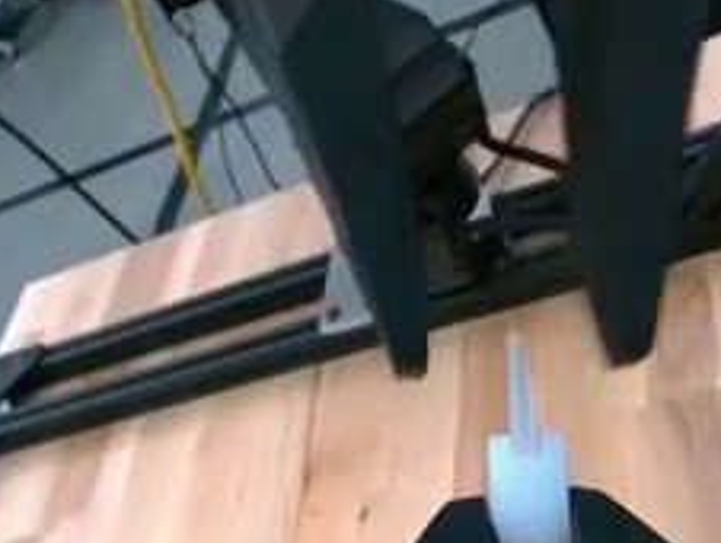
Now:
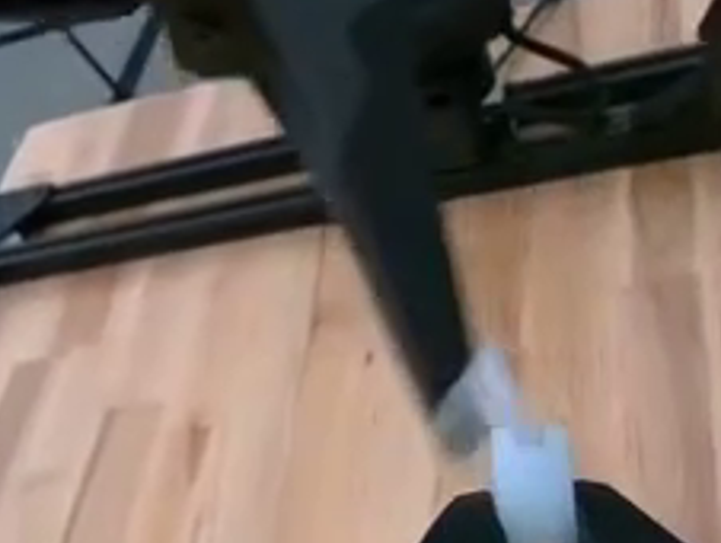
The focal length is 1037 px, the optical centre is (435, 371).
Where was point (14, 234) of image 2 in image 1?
[3, 402]
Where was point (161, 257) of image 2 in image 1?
[149, 414]
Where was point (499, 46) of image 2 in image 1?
[480, 156]
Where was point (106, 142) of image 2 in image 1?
[100, 294]
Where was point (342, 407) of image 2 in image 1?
out of view
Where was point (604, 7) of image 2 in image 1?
hidden
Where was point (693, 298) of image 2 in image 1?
[719, 418]
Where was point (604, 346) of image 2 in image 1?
[622, 482]
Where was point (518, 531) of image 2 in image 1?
on the gripper
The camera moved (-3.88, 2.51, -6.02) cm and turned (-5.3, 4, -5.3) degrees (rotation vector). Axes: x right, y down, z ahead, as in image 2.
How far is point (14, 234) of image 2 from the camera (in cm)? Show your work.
Match in image 1: (3, 402)
Lens distortion: small
Without the rotation = (3, 402) rotated by (5.3, -4, 5.3) degrees = (-83, 261)
Disparity in x = -83 - 14 = -97 px
Pixels from centre = -83 - 435 = -518 px
Depth = (focal length * move right - pixels from centre * move ahead) / disparity = (1037 * (-3.88) - (-518) * (-6.02)) / (-97) = (-4023.56 - 3118.36) / (-97) = -7141.92 / (-97) = 73.6 cm
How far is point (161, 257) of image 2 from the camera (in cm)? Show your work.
Match in image 1: (149, 414)
Lens distortion: small
Without the rotation = (149, 414) rotated by (5.3, -4, 5.3) degrees = (71, 287)
Disparity in x = 71 - 161 = -90 px
Pixels from centre = 71 - 435 = -364 px
Depth = (focal length * move right - pixels from centre * move ahead) / disparity = (1037 * (-3.88) - (-364) * (-6.02)) / (-90) = (-4023.56 - 2191.28) / (-90) = -6214.84 / (-90) = 69.1 cm
